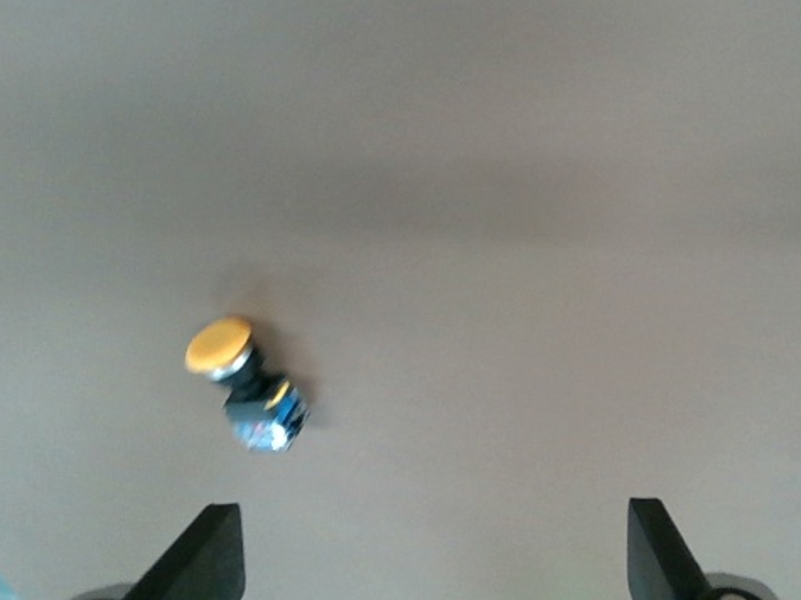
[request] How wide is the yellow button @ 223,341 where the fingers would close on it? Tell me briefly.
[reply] The span of the yellow button @ 223,341 from edge to edge is 3.9 cm.
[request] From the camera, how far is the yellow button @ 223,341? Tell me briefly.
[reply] Seen from the camera, the yellow button @ 223,341 lies at a depth of 37.9 cm.
